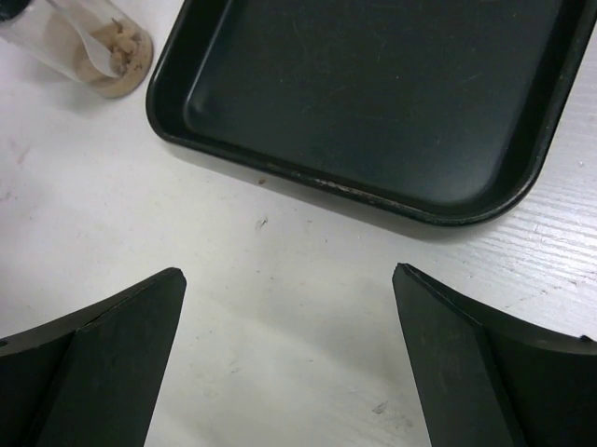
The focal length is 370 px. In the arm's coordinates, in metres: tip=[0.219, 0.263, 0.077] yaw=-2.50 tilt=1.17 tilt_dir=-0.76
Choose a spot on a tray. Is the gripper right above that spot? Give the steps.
Tray: pixel (413, 109)
Where the gripper would land: (331, 286)
Gap right in the picture ≈ 0.052 m
Gap up in the picture ≈ 0.095 m
Picture right, in the arm's axes = (cos(yaw), sin(yaw)) = (cos(-2.50), sin(-2.50)) = (-0.801, -0.598)
Picture up, in the arm's axes = (-sin(yaw), cos(yaw)) = (0.598, -0.801)
Move = gap right * picture right + gap up * picture up = 0.052 * (-0.801, -0.598) + 0.095 * (0.598, -0.801) = (0.015, -0.107) m
Goal = tip + move = (0.219, 0.263) + (0.015, -0.107) = (0.234, 0.156) m
Length of the move = sqrt(0.015^2 + (-0.107)^2) = 0.108 m
Lined up (within 0.02 m)? 0.108 >= 0.02, so no
